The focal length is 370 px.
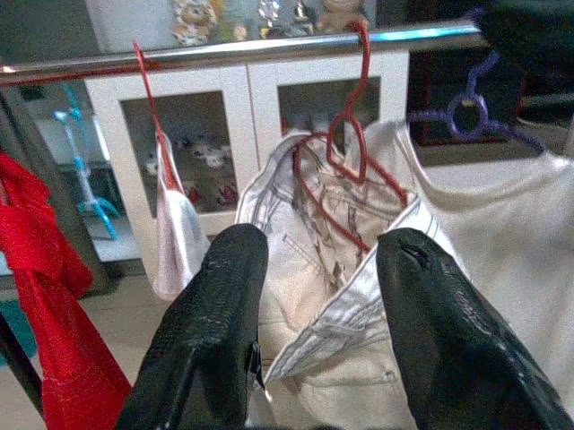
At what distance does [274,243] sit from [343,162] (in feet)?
0.431

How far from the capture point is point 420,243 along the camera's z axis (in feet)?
0.279

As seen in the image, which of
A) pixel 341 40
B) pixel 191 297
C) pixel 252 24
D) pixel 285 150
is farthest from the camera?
pixel 252 24

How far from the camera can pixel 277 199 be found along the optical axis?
17.22 inches

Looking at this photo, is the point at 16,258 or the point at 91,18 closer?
the point at 16,258

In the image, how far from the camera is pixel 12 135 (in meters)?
1.035

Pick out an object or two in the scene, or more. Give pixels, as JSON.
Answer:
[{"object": "purple hanger", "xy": [472, 112]}]

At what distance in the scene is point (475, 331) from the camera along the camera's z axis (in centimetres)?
6.2

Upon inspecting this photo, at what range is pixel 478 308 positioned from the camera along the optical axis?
0.216 ft

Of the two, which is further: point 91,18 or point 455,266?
point 91,18

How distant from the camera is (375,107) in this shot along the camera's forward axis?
83.6 cm

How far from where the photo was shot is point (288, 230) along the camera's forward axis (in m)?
0.437

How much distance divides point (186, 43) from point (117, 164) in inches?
16.30

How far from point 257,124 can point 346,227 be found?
20.85 inches

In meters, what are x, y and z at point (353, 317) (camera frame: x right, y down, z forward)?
(0.044, 0.072, 0.258)

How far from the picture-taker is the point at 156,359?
0.061 metres

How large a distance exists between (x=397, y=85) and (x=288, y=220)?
513mm

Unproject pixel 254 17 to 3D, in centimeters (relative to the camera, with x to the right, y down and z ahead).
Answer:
(-10.2, -54.4, 98.2)
